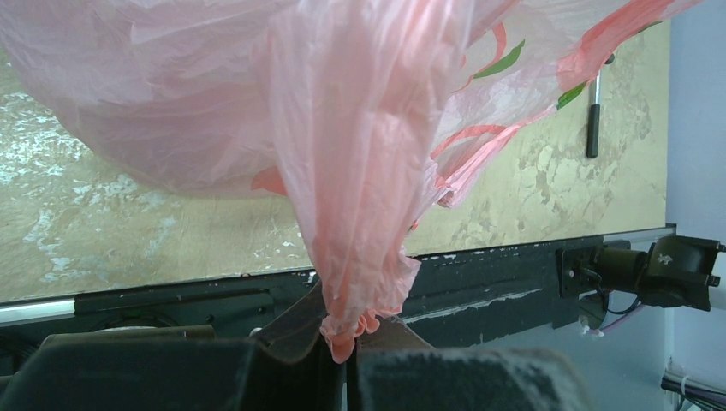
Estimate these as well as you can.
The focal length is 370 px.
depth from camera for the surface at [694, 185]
Roughly 0.693 meters.

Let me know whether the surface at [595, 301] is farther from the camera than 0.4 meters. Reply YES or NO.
YES.

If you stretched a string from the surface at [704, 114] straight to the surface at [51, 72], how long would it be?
Roughly 0.939 meters.

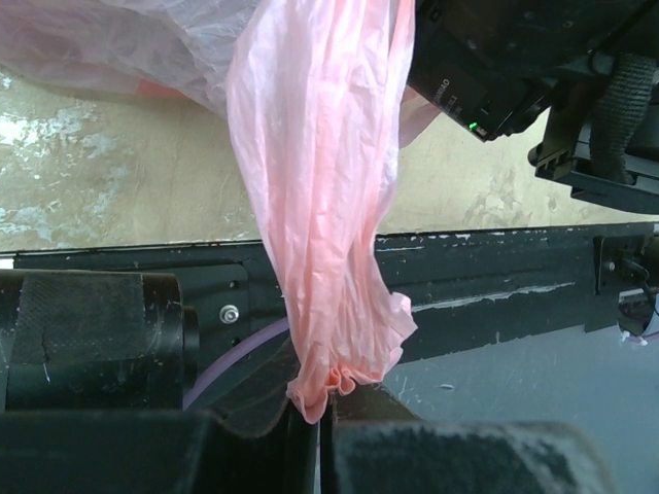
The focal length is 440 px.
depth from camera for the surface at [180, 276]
Roughly 0.291 meters.

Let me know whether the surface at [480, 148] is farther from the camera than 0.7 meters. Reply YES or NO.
NO.

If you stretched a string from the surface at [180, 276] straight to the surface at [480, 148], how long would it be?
Roughly 0.286 meters.

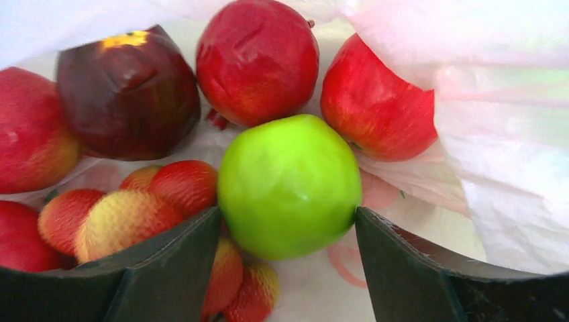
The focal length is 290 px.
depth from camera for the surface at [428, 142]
Roughly 0.157 meters.

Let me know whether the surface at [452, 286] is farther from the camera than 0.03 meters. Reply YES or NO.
YES.

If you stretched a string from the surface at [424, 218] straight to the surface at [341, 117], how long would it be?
Roughly 0.101 meters.

